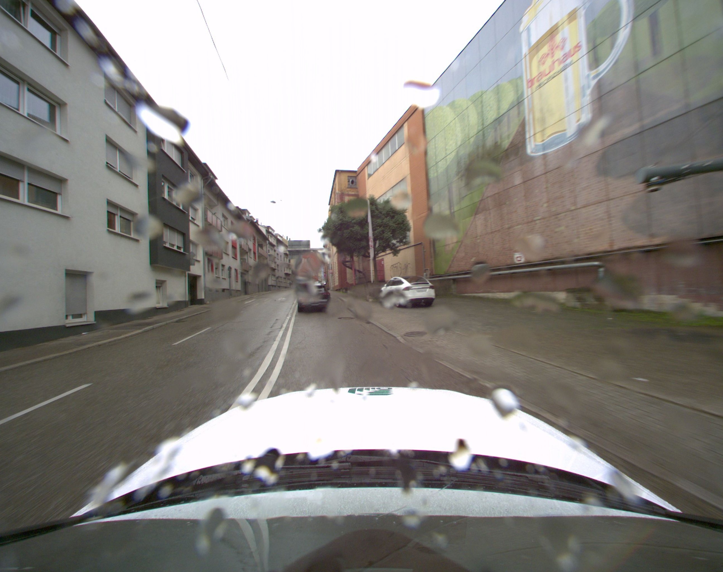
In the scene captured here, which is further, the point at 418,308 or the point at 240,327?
the point at 418,308

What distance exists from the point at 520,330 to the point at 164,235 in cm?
1897

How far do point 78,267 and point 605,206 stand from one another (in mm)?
21884

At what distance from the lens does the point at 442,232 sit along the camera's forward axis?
22343 millimetres

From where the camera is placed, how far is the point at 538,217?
589 inches

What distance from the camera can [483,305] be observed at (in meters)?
14.7

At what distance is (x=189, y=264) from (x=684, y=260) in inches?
1013

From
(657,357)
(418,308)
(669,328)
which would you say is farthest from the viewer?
(418,308)

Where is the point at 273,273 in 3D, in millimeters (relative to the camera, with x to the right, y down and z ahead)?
(-21302, -2566, 61985)

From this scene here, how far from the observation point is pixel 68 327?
31.8 ft

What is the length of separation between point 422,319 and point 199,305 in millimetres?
19457

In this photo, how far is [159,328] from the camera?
12207 millimetres

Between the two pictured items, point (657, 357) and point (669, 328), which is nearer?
point (657, 357)

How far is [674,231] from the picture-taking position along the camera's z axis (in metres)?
10.2

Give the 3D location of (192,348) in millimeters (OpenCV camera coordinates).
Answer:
(-4761, 1722, 7402)

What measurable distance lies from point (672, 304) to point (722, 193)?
3931 mm

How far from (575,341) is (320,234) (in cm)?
1908

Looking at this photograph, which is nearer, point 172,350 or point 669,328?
point 172,350

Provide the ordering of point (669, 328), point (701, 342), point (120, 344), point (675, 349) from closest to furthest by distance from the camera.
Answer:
point (675, 349) → point (701, 342) → point (669, 328) → point (120, 344)

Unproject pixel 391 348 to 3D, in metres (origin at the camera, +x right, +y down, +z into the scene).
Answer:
(0.64, 1.61, 6.86)

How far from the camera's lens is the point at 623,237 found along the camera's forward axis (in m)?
11.6

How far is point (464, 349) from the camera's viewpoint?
255 inches

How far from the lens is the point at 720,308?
9150 millimetres
